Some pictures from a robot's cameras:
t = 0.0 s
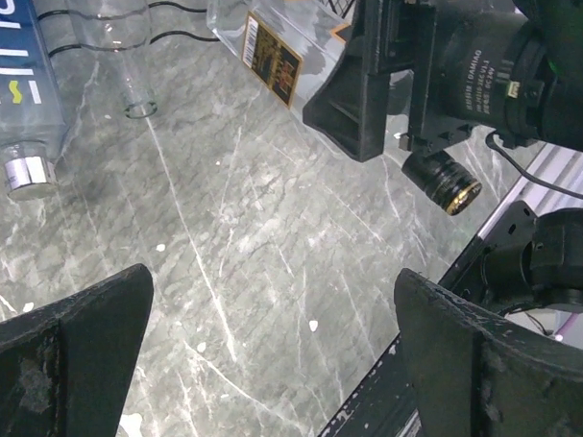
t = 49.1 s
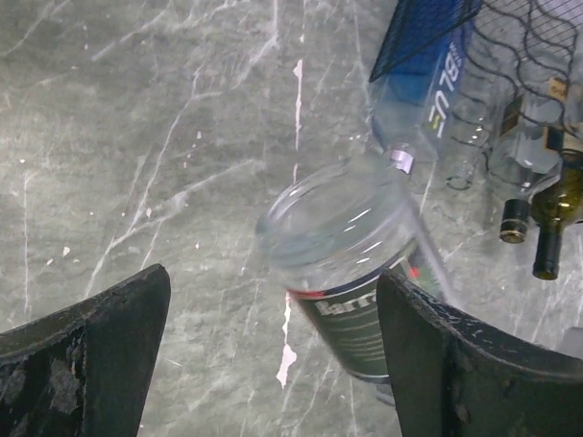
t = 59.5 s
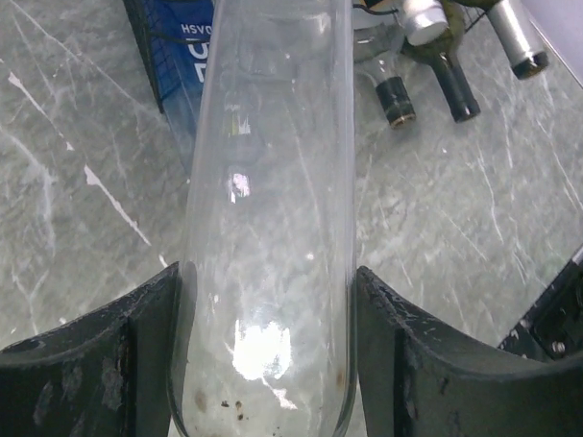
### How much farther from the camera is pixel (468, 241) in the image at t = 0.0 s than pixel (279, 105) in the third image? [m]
0.326

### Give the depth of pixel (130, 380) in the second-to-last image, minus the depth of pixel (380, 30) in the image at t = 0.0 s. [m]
-0.096

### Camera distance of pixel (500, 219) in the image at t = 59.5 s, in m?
0.513

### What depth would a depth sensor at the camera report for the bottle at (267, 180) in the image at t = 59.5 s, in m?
0.145

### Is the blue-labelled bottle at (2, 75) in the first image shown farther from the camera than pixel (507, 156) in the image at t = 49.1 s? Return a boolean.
false

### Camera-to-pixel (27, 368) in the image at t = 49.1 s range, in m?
0.068

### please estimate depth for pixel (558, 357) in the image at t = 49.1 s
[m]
0.071

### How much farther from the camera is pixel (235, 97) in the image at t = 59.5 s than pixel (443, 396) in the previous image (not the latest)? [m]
0.070

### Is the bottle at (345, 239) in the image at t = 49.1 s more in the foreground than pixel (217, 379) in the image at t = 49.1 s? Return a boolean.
true

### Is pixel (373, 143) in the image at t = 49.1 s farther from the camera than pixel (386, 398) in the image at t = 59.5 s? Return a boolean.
true

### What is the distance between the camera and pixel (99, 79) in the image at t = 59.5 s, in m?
0.420

